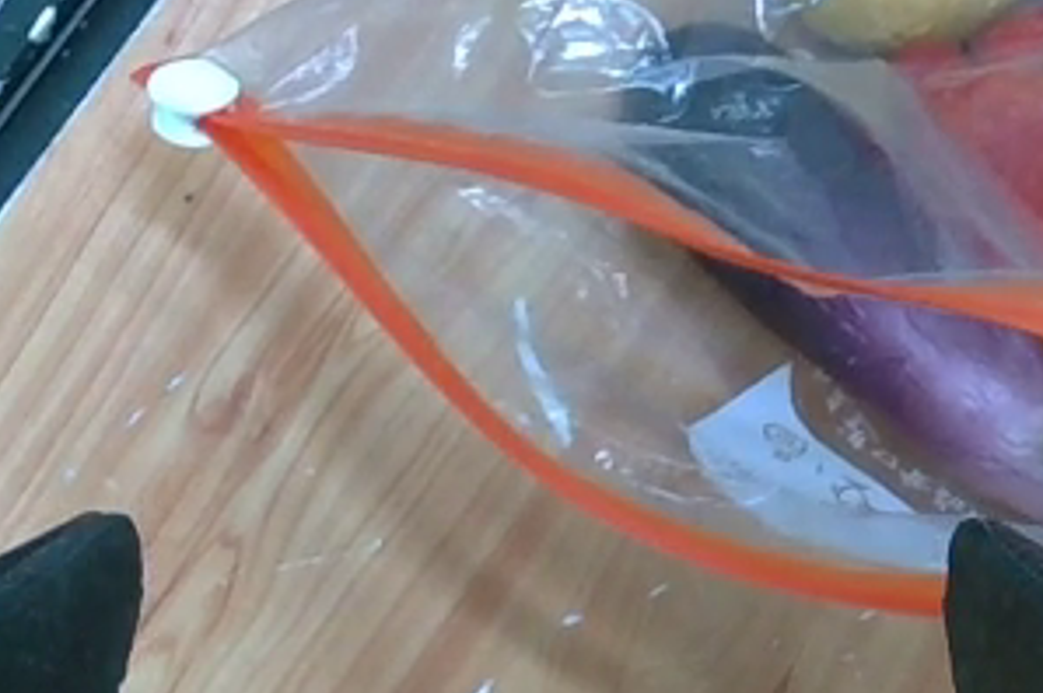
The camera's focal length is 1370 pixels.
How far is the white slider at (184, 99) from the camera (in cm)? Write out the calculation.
Physical size ≈ 1.6 cm
Opposite edges: (161, 137), (209, 60)
Apparent size = √((209 − 161)² + (137 − 60)²) = 91 px
Depth = focal length × physical size / apparent size = 1370 × 1.6 / 91 = 24.1 cm
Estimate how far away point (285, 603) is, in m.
0.283
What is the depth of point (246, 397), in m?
0.282
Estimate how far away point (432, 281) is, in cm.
29.5
